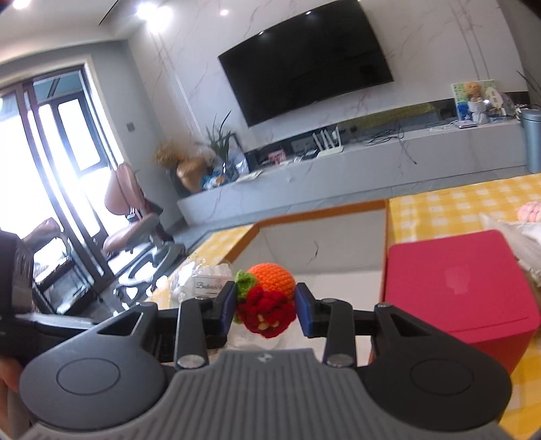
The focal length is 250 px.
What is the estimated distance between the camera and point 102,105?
6.366ft

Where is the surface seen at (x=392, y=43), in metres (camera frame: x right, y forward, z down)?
(0.874, 1.242, -1.277)

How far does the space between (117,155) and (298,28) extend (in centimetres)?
201.8

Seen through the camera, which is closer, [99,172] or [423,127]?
[423,127]

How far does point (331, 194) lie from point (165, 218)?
1752mm

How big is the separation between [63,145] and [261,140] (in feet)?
8.375

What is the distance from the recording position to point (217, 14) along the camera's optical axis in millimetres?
1569

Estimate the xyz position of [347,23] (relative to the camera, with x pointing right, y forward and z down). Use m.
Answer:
(0.542, 1.220, -1.367)

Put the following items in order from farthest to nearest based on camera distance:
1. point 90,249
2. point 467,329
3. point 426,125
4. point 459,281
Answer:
point 90,249, point 426,125, point 459,281, point 467,329

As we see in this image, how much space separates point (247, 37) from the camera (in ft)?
5.310

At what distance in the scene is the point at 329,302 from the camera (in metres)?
0.097

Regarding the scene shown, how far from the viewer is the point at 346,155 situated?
159.6cm

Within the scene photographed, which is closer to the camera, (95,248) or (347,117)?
(347,117)

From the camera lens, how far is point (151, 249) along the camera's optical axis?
198.2 centimetres

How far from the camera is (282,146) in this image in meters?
2.032

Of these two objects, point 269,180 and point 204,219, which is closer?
point 269,180

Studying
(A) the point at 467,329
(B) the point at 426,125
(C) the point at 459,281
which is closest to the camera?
(A) the point at 467,329

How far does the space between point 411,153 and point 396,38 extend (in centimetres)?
85.0

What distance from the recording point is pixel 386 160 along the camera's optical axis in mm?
1489

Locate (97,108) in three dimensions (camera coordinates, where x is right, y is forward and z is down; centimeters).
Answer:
(-175.3, 198.4, -123.9)

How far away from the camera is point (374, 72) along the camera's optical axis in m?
1.349

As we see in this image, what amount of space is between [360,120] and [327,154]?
15.25 inches

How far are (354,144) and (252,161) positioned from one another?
0.929 metres
